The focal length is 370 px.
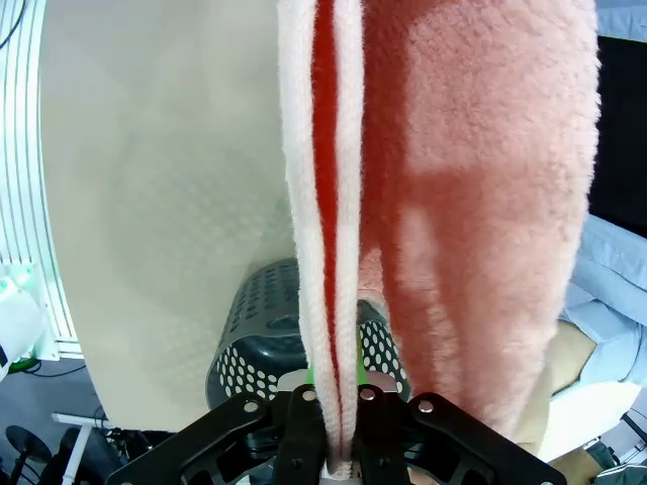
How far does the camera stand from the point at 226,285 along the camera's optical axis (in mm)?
531

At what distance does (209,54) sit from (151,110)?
108mm

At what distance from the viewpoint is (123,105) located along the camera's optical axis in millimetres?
416

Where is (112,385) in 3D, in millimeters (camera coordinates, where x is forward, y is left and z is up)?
(554, 386, -249)

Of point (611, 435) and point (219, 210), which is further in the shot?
point (611, 435)

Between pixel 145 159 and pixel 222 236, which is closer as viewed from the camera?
pixel 145 159

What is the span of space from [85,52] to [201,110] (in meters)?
0.202

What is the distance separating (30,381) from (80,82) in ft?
6.317

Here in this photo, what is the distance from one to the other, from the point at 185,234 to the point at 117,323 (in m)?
0.198

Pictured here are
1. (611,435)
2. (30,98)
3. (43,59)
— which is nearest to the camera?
(43,59)

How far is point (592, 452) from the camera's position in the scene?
1.091 meters

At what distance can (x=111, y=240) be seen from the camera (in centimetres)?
47.3

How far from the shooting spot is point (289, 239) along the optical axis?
0.526m

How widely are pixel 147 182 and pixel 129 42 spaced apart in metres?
0.199

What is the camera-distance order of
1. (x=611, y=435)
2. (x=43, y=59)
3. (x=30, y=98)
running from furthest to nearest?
(x=611, y=435) > (x=30, y=98) > (x=43, y=59)

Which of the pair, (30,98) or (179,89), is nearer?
(179,89)

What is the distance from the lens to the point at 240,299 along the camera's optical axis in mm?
469

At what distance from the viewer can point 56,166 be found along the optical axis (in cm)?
41.9

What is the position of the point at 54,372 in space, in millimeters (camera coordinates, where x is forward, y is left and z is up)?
(1454, 1412, -645)

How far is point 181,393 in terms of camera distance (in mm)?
583

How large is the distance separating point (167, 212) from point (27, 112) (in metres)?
0.403

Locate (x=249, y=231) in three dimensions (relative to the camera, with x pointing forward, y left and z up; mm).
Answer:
(510, 108, 23)

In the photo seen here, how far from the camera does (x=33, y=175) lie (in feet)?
1.760
